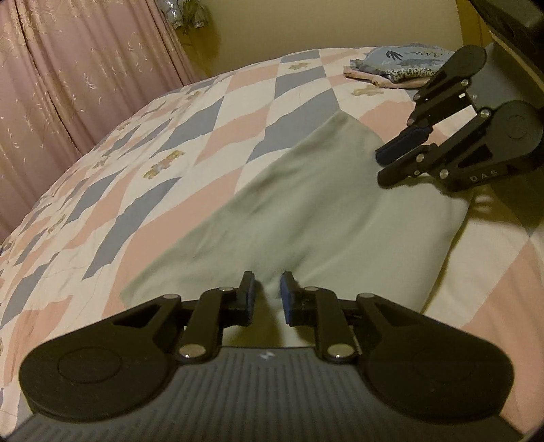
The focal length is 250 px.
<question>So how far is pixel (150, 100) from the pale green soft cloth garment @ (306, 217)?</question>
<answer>77.8 inches.</answer>
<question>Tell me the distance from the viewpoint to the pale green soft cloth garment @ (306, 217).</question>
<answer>6.9 inches.</answer>
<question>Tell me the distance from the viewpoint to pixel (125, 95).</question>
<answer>58.5 inches.</answer>
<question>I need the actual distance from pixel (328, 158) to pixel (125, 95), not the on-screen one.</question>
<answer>74.0 inches.</answer>
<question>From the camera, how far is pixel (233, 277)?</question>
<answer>6.3 inches.</answer>
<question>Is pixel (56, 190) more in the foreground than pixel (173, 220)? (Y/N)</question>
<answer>N.</answer>
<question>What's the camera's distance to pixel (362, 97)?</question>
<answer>12.8 inches.</answer>
